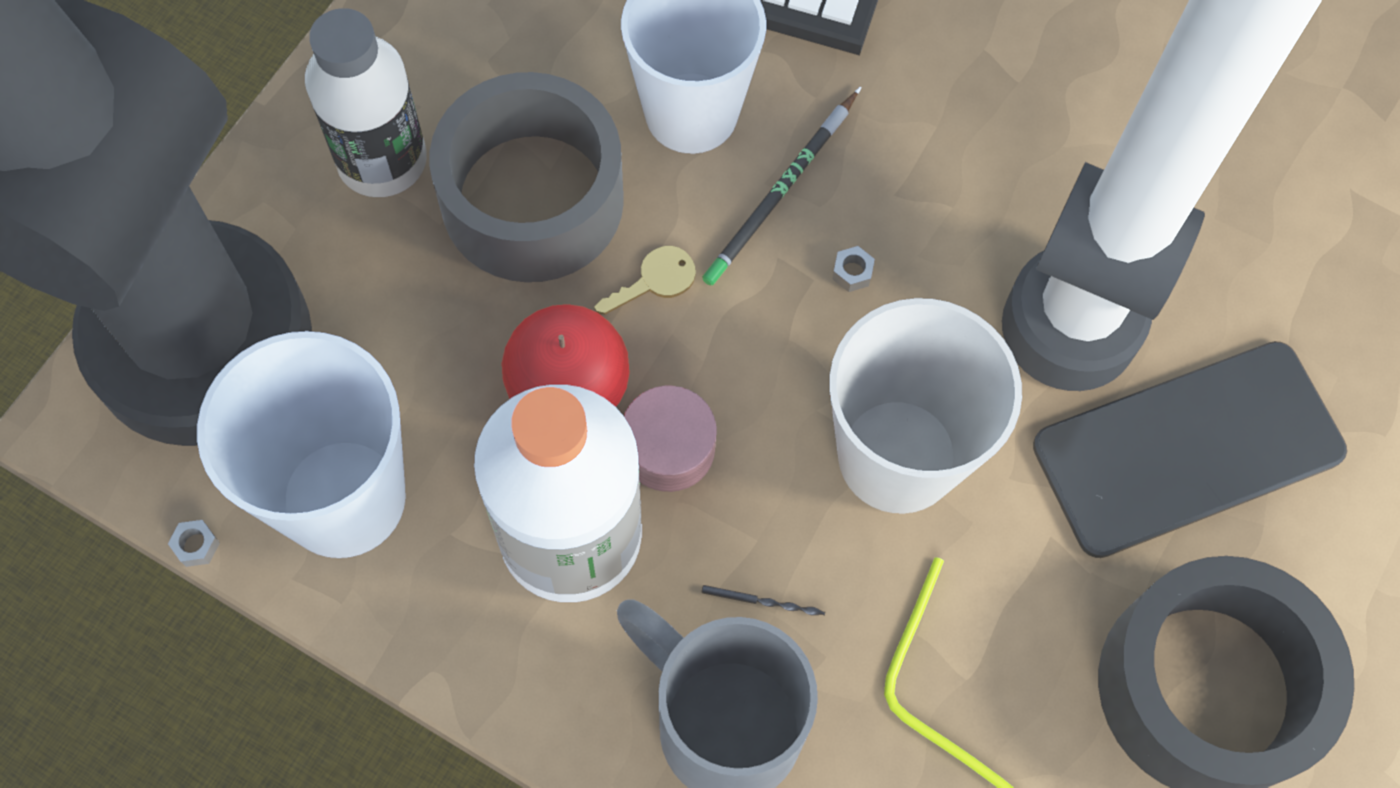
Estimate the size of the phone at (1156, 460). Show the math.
Actual span ~ 14.6 cm
Edges: (1057, 499), (1319, 396)
Apparent span = sqrt((1319 - 1057)**2 + (499 - 396)**2) = 282 px
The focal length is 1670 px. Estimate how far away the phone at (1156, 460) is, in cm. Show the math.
Distance from the camera = focal length * actual span / apparent span = 1670 * 14.6 / 282 = 86.5 cm
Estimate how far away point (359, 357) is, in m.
0.733
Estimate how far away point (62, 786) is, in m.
1.437
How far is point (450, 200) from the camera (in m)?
0.824
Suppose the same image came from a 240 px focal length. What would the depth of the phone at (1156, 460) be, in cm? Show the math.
Distance from the camera = focal length * actual span / apparent span = 240 * 14.6 / 282 = 12.4 cm
